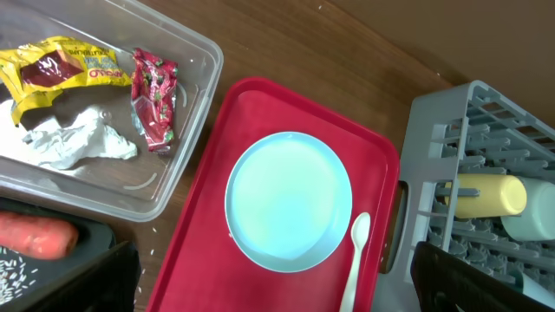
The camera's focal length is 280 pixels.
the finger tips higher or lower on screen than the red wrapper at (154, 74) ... lower
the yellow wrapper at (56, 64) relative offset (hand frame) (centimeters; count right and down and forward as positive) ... (-21.3, -3.4, 20.9)
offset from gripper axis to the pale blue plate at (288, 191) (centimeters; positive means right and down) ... (1.5, 14.5)
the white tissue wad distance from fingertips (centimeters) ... 30.4
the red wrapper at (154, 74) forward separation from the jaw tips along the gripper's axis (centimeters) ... 26.6
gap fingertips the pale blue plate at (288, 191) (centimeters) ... 29.9
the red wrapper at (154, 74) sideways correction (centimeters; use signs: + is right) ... -14.4
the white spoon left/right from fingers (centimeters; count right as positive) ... 12.6
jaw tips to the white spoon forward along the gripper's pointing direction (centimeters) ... 26.4
